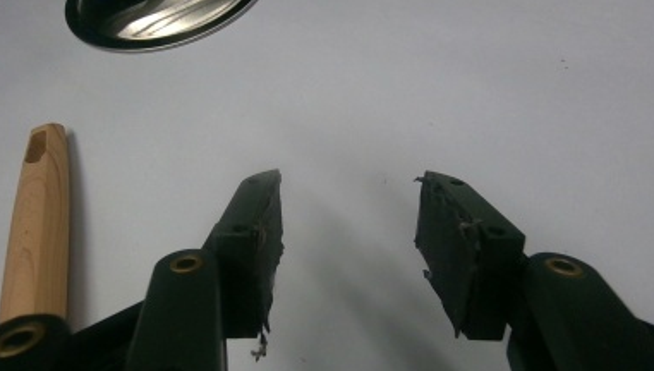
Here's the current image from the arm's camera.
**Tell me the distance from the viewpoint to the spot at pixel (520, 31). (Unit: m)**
0.207 meters.

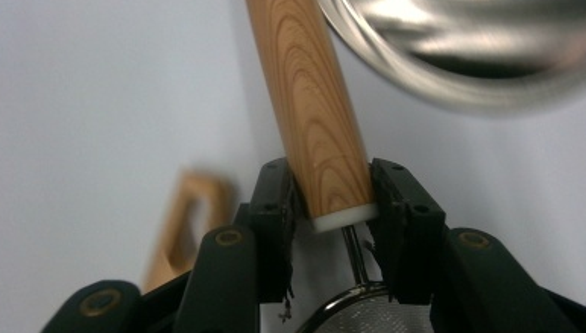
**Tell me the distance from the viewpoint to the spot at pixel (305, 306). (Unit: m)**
0.110 meters.

